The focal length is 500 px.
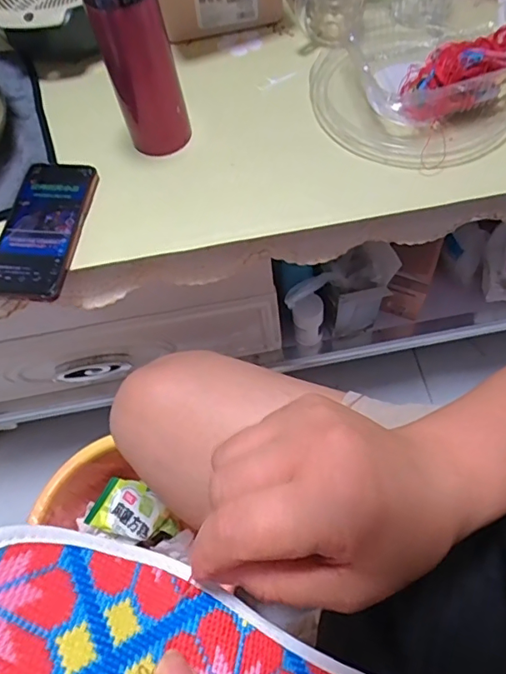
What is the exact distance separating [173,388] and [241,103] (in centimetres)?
33.9

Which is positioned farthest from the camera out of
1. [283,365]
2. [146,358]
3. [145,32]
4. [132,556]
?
[283,365]

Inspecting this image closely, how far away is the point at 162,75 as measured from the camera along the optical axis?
19.06 inches

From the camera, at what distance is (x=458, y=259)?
80.6cm

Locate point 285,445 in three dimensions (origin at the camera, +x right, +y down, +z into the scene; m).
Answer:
(0.013, 0.043, 0.203)

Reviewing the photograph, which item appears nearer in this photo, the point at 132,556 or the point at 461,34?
the point at 132,556

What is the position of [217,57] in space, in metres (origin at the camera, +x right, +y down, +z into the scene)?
(-0.044, -0.352, 0.615)

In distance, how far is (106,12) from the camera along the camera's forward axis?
0.427 metres

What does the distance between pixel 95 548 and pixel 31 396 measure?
2.190 ft

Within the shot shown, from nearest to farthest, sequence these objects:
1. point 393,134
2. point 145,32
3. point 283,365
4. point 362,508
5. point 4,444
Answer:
point 362,508 < point 145,32 < point 393,134 < point 283,365 < point 4,444

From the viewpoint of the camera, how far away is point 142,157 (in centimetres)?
55.3

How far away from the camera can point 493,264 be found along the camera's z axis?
832 mm

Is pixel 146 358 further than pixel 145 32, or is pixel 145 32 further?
pixel 146 358

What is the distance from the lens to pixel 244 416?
1.477 feet

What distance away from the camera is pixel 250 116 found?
56.0 cm

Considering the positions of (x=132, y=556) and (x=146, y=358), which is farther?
(x=146, y=358)

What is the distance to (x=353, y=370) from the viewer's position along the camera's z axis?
2.998ft

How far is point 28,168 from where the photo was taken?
0.542 meters

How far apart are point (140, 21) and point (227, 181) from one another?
6.52 inches

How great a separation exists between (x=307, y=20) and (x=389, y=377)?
607 mm

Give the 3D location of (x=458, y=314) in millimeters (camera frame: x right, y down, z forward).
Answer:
(353, -39, 845)

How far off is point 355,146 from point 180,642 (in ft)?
1.575

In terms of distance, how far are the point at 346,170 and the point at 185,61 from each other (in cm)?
25.8
